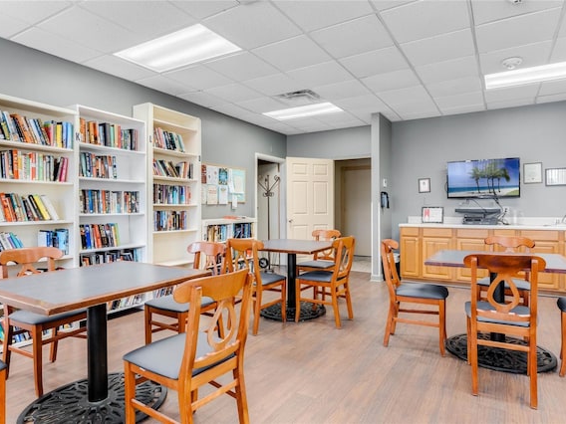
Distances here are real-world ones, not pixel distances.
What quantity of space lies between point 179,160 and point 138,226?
1132 millimetres

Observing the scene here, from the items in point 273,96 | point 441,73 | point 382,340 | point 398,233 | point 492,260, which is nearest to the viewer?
point 492,260

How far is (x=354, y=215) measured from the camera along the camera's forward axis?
904cm

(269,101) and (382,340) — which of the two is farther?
(269,101)

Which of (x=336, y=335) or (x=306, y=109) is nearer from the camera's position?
(x=336, y=335)

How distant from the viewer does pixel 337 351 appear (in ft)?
9.58

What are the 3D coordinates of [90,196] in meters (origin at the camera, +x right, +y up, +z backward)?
(-1.97, 0.16, -3.76)

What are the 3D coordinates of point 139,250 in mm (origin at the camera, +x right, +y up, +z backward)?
(-1652, -441, -4197)

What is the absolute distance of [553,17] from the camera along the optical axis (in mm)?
2799

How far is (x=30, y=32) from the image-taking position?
3.17 meters

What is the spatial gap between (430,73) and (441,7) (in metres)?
1.38

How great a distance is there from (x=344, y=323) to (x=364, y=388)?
1.30 m

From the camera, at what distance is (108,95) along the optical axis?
4134mm

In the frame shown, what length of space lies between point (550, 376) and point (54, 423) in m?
3.09

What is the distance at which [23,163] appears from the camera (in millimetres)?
3214

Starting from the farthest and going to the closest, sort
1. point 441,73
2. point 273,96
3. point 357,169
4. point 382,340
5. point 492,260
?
point 357,169, point 273,96, point 441,73, point 382,340, point 492,260

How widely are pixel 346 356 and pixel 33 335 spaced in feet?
7.00

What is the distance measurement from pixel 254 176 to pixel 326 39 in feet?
11.1

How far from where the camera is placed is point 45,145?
10.8ft

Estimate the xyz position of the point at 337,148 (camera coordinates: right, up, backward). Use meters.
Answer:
(1.05, 1.21, -6.84)

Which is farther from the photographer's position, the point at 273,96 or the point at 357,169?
the point at 357,169

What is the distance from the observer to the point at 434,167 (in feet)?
19.6

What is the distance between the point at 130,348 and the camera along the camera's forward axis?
3.04 metres
